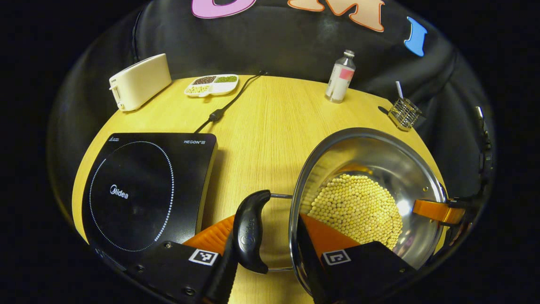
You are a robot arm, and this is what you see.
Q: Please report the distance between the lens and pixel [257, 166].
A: 0.236 m
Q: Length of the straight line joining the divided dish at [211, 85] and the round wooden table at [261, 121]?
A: 0.245 m
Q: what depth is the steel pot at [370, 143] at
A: 0.172 m
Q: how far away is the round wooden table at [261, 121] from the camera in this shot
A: 0.311 m
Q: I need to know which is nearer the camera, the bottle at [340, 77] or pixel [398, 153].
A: pixel [398, 153]
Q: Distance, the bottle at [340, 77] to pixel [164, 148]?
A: 0.430 m
